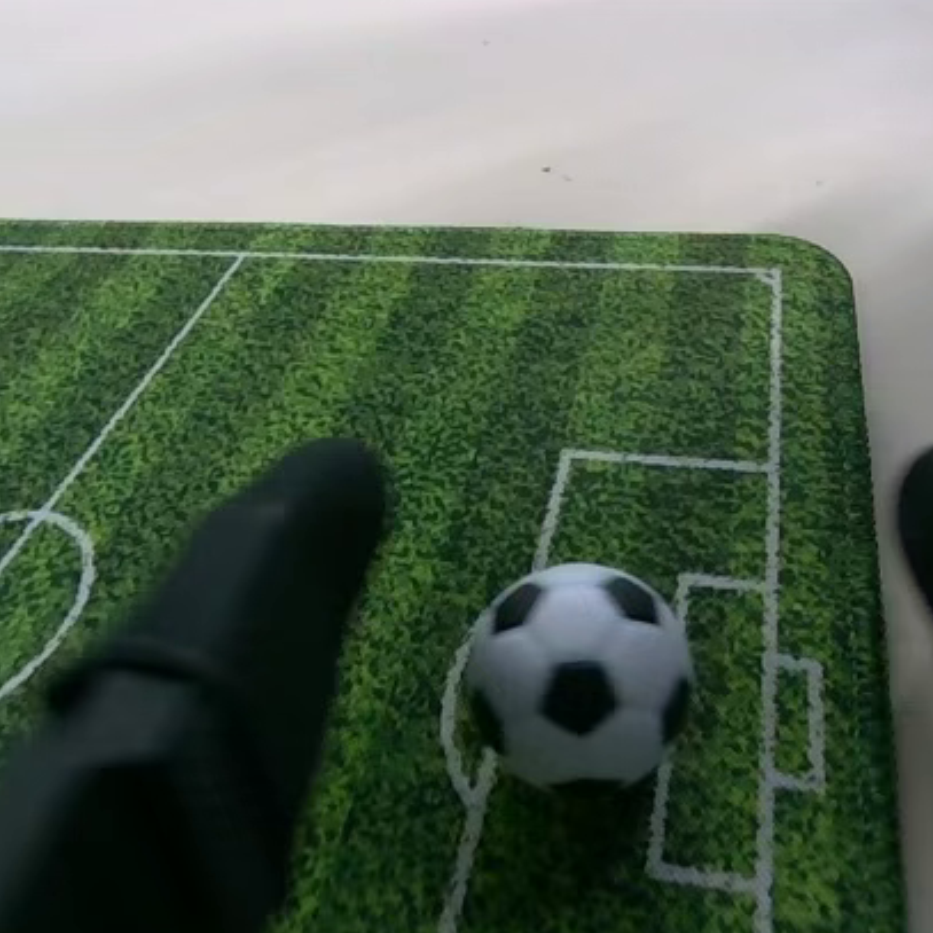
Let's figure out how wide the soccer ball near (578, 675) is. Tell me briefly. roughly 2.5 centimetres
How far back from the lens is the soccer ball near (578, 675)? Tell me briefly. Somewhere near 9.3 centimetres.
